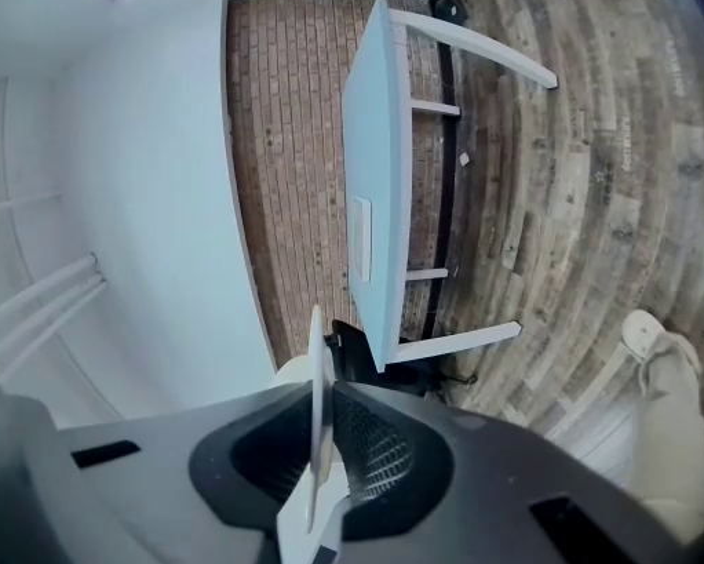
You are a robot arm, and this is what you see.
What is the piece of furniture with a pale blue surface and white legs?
A table

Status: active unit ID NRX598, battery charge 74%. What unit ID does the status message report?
The reported unit ID is NRX598.

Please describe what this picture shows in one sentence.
The picture, which is turned on its side, shows a room with a pale blue table on white legs standing on a wood-patterned floor before a brick wall, with part of a gripper visible in the foreground.

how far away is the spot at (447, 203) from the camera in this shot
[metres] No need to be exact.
1.4

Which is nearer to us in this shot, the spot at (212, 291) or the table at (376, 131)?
table at (376, 131)

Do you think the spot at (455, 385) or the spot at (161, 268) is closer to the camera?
spot at (161, 268)

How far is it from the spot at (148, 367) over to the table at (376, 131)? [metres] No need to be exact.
2.7

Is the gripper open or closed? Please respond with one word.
Closed

